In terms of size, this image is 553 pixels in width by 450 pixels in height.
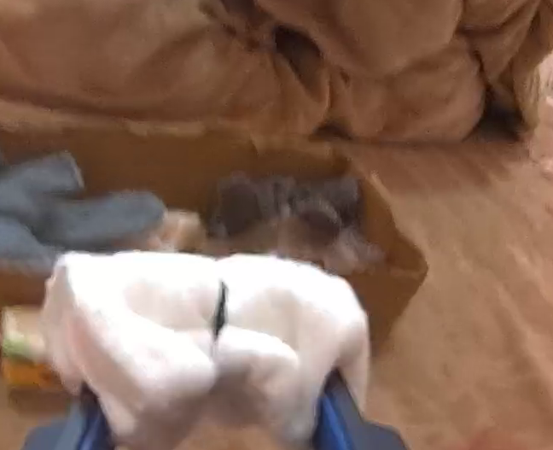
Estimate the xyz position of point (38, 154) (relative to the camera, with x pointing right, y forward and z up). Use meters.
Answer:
(-0.141, 0.289, 0.044)

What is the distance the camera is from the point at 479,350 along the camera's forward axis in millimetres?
343

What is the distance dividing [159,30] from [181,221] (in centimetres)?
18.6

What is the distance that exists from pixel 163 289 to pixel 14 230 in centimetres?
16.6

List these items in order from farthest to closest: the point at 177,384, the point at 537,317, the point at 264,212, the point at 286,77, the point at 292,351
the point at 286,77 → the point at 537,317 → the point at 264,212 → the point at 292,351 → the point at 177,384

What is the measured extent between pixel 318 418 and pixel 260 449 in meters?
0.147

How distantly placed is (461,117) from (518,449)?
439mm

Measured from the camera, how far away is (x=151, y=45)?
39.8 cm

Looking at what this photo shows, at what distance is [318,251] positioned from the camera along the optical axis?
28.8cm

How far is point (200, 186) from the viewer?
1.120ft

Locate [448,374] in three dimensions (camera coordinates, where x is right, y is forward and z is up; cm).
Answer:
(11.3, 31.7, -9.4)

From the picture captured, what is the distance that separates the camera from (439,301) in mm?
374

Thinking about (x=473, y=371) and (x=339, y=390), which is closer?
(x=339, y=390)

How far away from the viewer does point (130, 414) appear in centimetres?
9.8

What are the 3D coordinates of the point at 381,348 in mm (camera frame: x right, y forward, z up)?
(67, 321, -77)

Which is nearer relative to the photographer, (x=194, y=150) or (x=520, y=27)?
(x=194, y=150)

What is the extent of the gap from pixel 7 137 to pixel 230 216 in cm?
14.1

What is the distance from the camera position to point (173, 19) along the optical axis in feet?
1.320

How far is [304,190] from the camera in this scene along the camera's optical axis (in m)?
0.353

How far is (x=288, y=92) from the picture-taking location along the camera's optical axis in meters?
0.486

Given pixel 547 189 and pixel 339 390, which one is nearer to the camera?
pixel 339 390

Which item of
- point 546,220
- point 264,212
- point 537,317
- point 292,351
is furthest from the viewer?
point 546,220

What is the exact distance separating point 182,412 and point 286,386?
0.081ft
